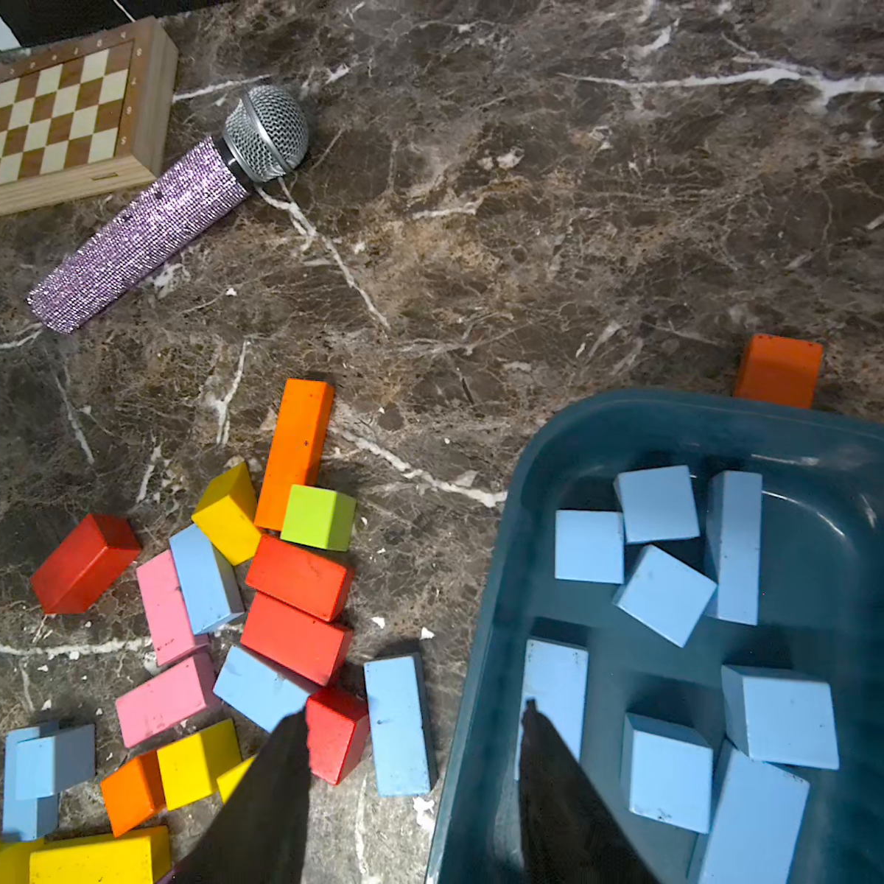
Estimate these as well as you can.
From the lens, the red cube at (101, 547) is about 12.3 inches away.
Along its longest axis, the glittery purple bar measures 7.0 inches.
